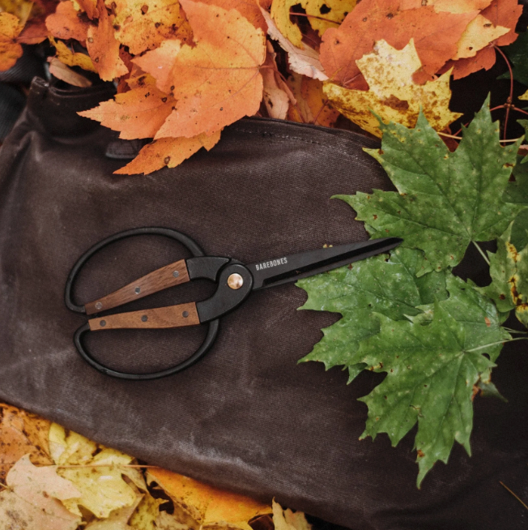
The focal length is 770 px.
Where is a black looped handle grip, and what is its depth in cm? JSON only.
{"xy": [87, 327], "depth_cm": 50.8}
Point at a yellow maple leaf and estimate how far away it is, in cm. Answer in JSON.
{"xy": [393, 92], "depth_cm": 46.3}
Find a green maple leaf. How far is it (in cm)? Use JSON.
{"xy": [425, 382], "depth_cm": 44.9}
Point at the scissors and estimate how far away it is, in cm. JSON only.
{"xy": [201, 268], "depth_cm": 49.4}
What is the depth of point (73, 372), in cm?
52.7
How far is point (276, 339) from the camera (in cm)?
50.1
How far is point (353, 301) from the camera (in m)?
0.48
